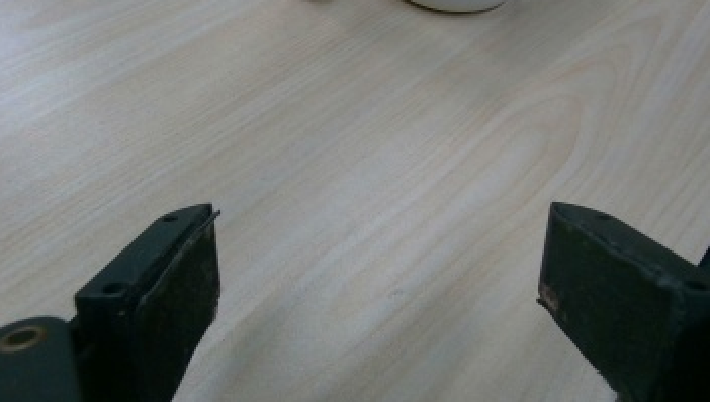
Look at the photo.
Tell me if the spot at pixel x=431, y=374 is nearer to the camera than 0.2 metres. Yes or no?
yes

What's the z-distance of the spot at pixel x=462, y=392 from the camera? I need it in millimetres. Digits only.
114

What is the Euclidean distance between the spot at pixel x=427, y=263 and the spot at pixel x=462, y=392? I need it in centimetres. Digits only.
3.6

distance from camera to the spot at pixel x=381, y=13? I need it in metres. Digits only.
0.195

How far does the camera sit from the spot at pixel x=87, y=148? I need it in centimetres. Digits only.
14.7

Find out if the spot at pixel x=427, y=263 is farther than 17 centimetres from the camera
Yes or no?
no

